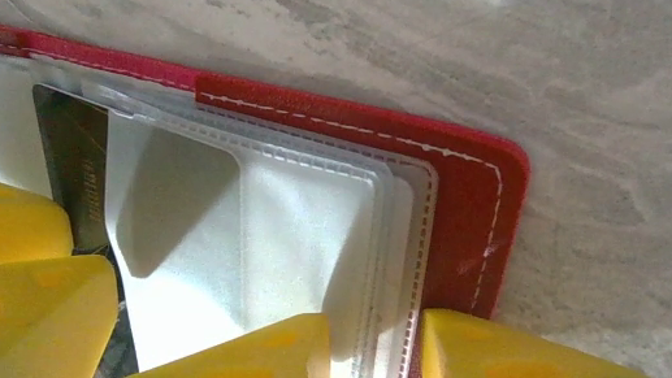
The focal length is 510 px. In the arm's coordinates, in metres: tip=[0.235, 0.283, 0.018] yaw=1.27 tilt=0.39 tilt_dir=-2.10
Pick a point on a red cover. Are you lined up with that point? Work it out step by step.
Red cover: at (481, 168)
Where the gripper would land: (377, 334)
Gap right in the image ≈ 0.017 m
Gap up in the image ≈ 0.034 m
Image right, in the arm's axes = (cos(yaw), sin(yaw)) = (cos(1.27), sin(1.27)) = (0.296, 0.955)
Image up, in the arm's axes = (-sin(yaw), cos(yaw)) = (-0.955, 0.296)
Move = gap right × image right + gap up × image up = 0.017 × (0.296, 0.955) + 0.034 × (-0.955, 0.296) = (-0.027, 0.026) m
Target = tip + move = (0.235, 0.283) + (-0.027, 0.026) = (0.208, 0.309) m
Distance to move = √((-0.027)² + 0.026²) = 0.037 m
Lined up (within 0.02 m)? 0.037 ≥ 0.02, so no
